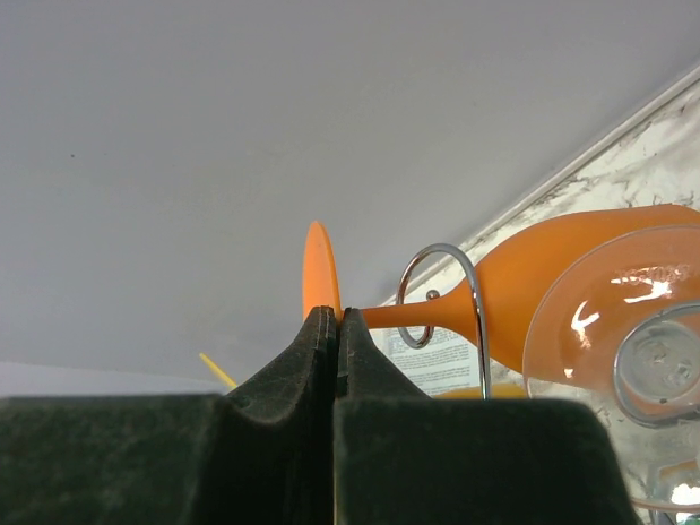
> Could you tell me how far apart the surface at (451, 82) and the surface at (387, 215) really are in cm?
About 20 centimeters
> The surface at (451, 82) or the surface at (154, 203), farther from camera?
The surface at (154, 203)
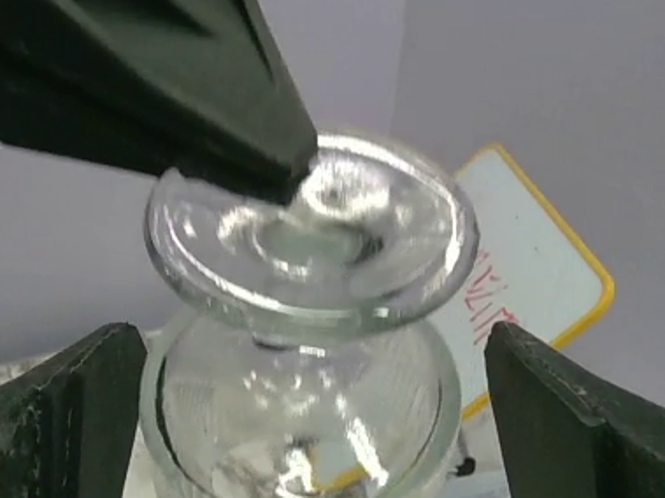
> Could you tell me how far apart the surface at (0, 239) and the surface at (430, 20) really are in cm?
About 54 centimeters
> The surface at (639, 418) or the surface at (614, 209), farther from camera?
The surface at (614, 209)
